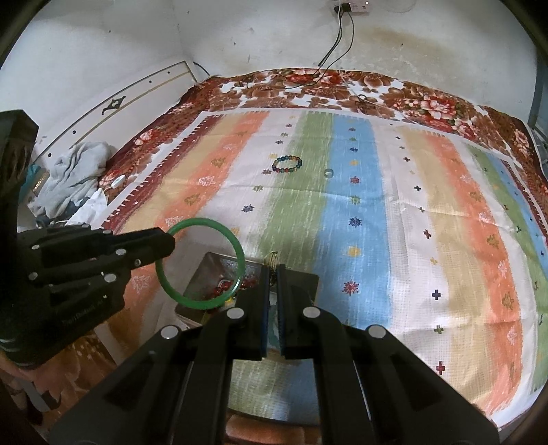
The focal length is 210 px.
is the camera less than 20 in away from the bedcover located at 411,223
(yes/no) Yes
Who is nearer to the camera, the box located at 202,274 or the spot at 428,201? The box located at 202,274
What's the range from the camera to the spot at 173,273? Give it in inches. 11.8 in
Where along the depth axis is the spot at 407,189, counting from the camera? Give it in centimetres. 37.0 cm
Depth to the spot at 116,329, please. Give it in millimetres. 236 mm
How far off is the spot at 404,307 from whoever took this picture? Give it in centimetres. 22.9 cm
